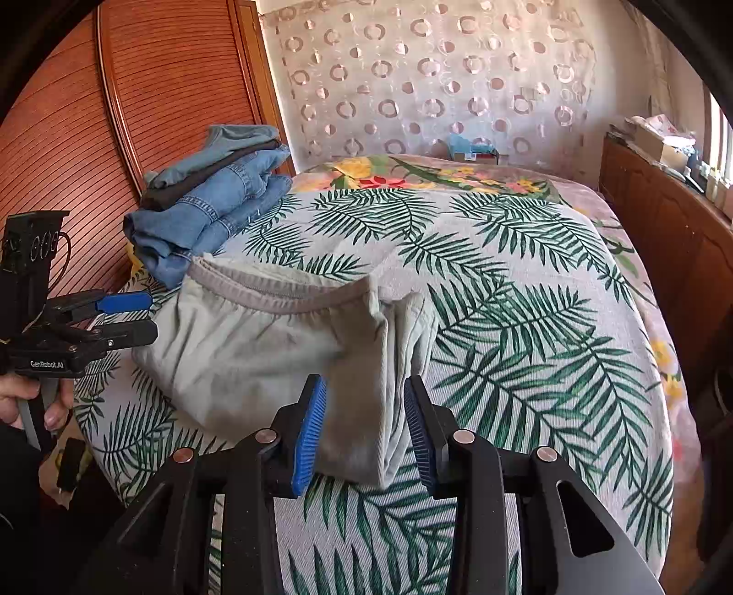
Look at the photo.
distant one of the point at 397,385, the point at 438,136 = point at 438,136
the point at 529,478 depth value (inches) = 2.4
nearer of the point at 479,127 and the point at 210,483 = point at 210,483
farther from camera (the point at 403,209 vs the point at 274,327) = point at 403,209
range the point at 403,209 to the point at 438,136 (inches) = 69.6
